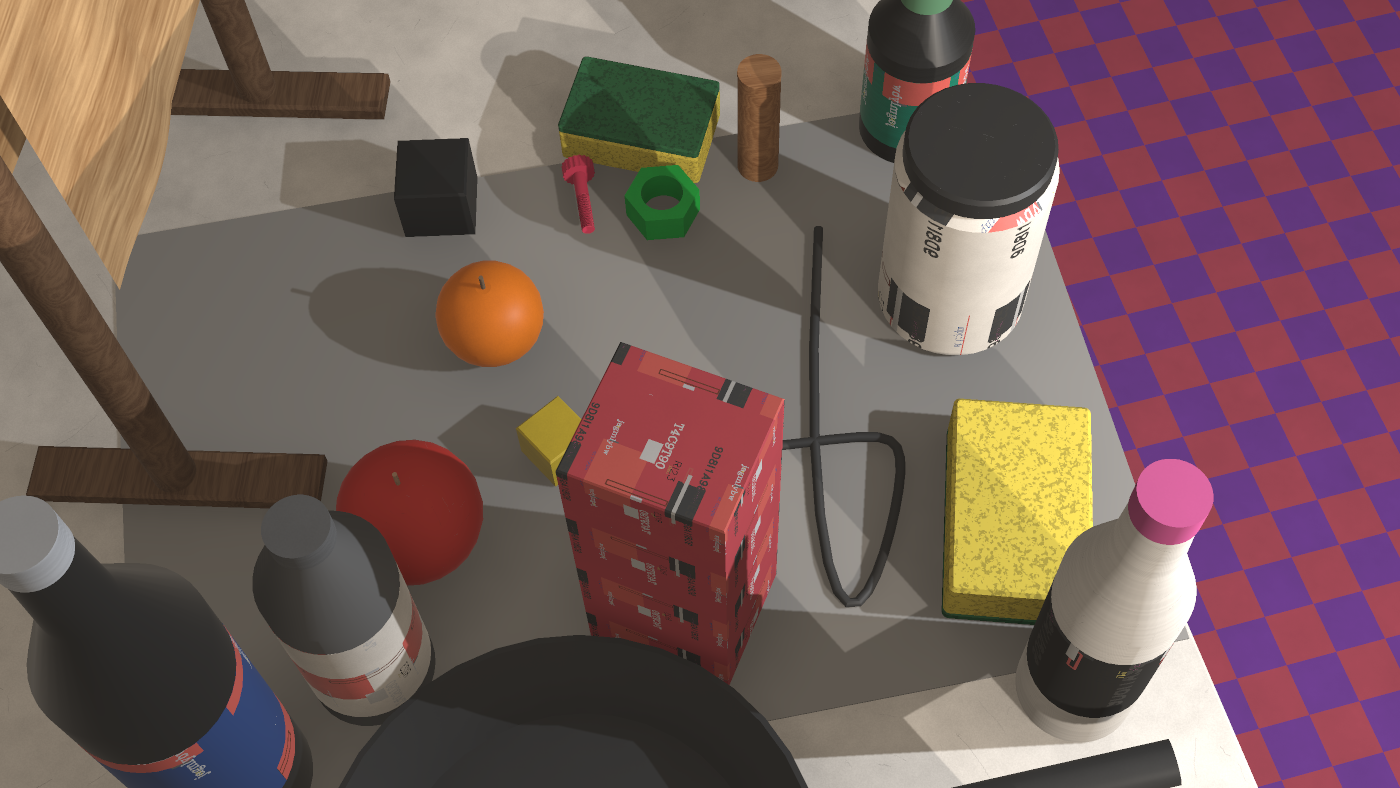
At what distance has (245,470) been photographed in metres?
0.929

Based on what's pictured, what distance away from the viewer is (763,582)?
2.849 ft

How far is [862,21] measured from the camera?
109.0 cm

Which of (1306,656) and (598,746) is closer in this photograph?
(598,746)

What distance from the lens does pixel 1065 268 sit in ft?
5.903

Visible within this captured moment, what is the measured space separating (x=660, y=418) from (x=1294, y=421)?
1153 mm

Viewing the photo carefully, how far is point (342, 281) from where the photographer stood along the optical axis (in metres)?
1.001

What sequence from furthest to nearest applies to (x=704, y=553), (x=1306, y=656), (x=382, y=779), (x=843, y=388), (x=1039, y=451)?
(x=1306, y=656)
(x=843, y=388)
(x=1039, y=451)
(x=382, y=779)
(x=704, y=553)

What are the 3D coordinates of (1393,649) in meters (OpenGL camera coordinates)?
(0.648, -0.239, -1.590)

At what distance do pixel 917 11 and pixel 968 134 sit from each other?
112mm

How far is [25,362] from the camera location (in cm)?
98.1

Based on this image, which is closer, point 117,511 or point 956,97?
point 956,97

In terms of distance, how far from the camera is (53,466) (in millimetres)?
933

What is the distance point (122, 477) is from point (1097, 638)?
527 millimetres

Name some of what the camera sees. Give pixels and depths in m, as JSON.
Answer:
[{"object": "cylinder", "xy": [758, 117], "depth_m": 0.974}, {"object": "bottle", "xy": [341, 610], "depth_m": 0.757}]

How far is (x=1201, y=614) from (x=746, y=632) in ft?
2.856

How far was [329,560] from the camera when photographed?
745 mm

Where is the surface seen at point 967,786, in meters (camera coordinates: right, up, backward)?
(0.125, -0.184, -0.795)
